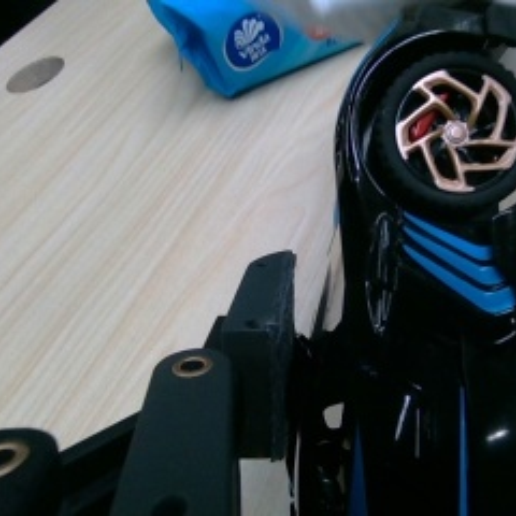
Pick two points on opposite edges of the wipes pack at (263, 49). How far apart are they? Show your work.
True size ≈ 10.4 cm
Edges: (179, 49), (347, 49)
Apparent size = 347 − 179 = 168 px
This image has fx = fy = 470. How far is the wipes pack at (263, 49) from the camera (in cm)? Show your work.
Distance = focal length × true size / apparent size = 470 × 10.4 / 168 = 29.1 cm
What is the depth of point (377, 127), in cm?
8.3
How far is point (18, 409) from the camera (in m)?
0.196
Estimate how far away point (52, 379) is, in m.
0.201
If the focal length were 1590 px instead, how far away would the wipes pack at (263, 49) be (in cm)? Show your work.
Distance = focal length × true size / apparent size = 1590 × 10.4 / 168 = 98.4 cm
